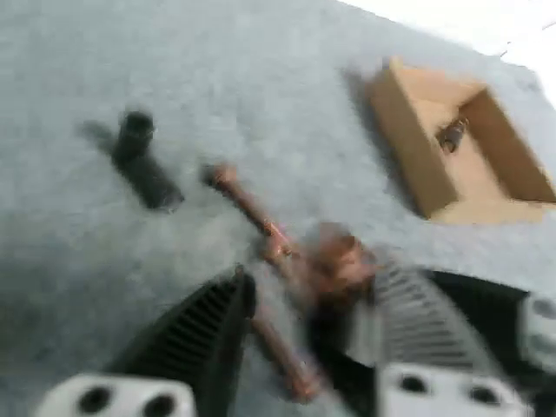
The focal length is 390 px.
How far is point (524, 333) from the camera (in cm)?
10.1
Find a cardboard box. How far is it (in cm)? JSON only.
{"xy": [493, 182], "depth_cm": 37.7}
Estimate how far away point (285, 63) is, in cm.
32.3
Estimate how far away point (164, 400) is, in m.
0.07
